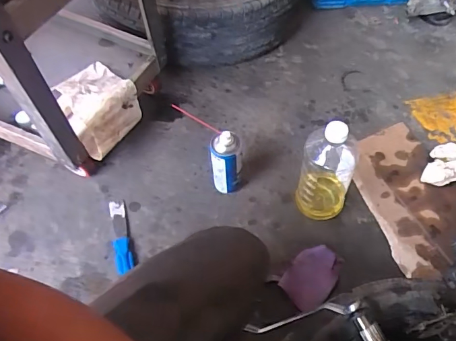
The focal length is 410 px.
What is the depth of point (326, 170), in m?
0.806
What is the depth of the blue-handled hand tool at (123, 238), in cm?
89.0
